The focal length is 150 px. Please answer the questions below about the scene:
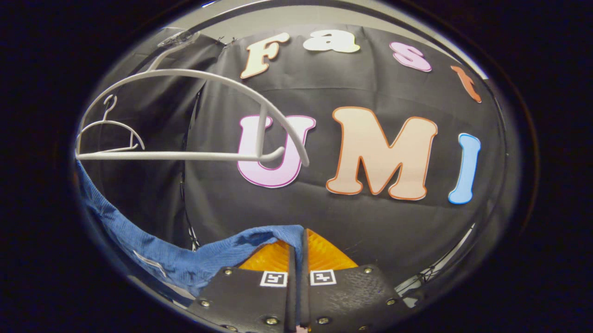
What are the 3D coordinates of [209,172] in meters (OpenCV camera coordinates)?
(-0.394, 0.010, 0.581)

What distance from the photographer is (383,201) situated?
393 mm

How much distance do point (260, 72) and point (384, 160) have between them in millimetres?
663

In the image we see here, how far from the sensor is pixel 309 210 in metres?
0.46

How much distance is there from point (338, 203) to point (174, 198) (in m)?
0.81

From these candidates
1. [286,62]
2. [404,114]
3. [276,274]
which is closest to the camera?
[276,274]

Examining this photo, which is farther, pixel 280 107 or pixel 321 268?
pixel 280 107

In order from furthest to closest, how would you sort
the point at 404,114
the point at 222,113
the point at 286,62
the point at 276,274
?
the point at 222,113, the point at 286,62, the point at 404,114, the point at 276,274

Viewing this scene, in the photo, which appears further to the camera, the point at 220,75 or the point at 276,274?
the point at 220,75

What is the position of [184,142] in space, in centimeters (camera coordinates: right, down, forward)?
(-60.0, -17.0, 60.5)

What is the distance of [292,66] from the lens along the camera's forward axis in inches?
18.78

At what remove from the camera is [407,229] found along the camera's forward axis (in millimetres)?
356

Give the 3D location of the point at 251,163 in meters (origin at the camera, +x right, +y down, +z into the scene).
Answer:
(-0.168, -0.029, 0.526)

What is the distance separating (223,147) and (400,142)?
67.0 cm

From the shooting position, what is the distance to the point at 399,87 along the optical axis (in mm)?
342

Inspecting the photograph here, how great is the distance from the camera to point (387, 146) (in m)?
0.38

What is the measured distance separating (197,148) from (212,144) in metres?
0.10

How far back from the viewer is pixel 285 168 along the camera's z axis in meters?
0.49

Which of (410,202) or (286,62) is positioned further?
(286,62)

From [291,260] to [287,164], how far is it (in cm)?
42.1

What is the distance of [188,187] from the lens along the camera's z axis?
61.4cm

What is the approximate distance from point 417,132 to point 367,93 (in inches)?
8.56

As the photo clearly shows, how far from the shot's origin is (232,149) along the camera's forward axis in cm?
56.6
